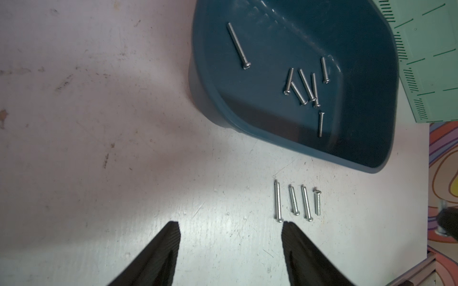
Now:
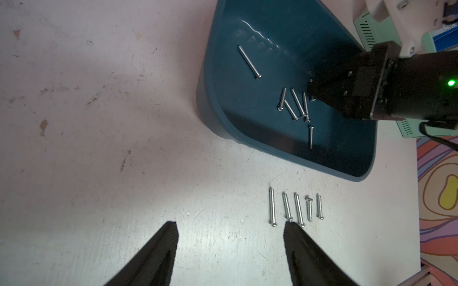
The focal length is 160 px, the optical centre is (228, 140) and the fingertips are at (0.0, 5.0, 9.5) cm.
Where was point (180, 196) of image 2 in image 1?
[175, 194]
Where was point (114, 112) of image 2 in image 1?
[92, 98]
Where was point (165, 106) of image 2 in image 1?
[154, 91]
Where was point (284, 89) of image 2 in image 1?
[291, 70]
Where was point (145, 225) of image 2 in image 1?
[136, 227]
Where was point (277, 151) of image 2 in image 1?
[283, 141]
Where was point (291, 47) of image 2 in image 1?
[299, 19]
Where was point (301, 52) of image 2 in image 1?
[311, 25]
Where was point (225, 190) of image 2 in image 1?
[226, 185]
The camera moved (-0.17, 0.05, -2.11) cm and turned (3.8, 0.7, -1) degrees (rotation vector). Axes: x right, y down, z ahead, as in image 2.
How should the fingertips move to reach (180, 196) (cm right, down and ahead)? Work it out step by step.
In image 1: (175, 194)
Lens distortion: small
Without the rotation = (175, 194) rotated by (-3.8, -0.7, 1) degrees = (170, 205)
Shift in x = 170 - 180 = -10 px
Pixels from centre = 170 - 228 = -58 px
Depth = (focal length * move right - pixels from centre * move ahead) / shift = (160 * (-0.17) - (-58) * (-2.11)) / (-10) = (-27.2 - 122.38) / (-10) = -149.58 / (-10) = 15.0 cm
Right of the camera: about -4.5 cm
Down from the camera: about 4.9 cm
From the fingertips = (right, down, depth) - fingertips = (-4.5, 4.9, 15.0) - (0.0, 5.0, 9.5) = (-4.5, -0.1, 5.5) cm
Between the fingers? no
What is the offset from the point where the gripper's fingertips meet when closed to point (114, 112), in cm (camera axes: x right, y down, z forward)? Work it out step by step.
In image 1: (92, 98)
Lens distortion: small
Without the rotation = (92, 98) rotated by (-3.8, -0.7, 1) degrees = (91, 106)
Shift in x = 91 - 114 = -23 px
Pixels from centre = 91 - 228 = -137 px
Depth = (focal length * move right - pixels from centre * move ahead) / shift = (160 * (-0.17) - (-137) * (-2.11)) / (-23) = (-27.2 - 289.07) / (-23) = -316.27 / (-23) = 13.8 cm
Right of the camera = (x - centre x) * depth / focal length = (114 - 228) * 13.8 / 160 = -9.8 cm
Down from the camera = (y - centre y) * depth / focal length = (112 - 140) * 13.8 / 160 = -2.4 cm
From the fingertips = (right, down, depth) - fingertips = (-9.8, -2.4, 13.8) - (0.0, 5.0, 9.5) = (-9.8, -7.4, 4.3) cm
Between the fingers? no
